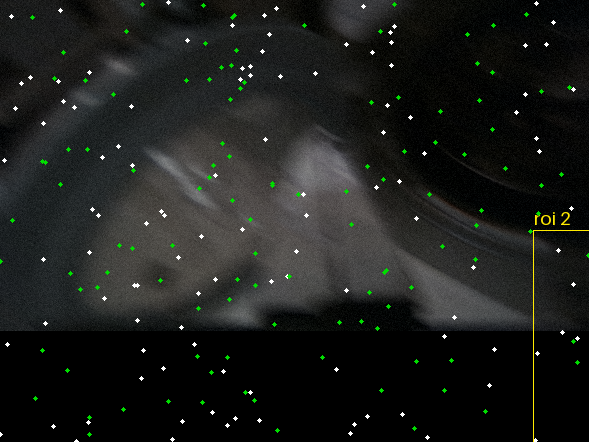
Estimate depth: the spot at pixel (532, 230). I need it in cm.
47.1 cm
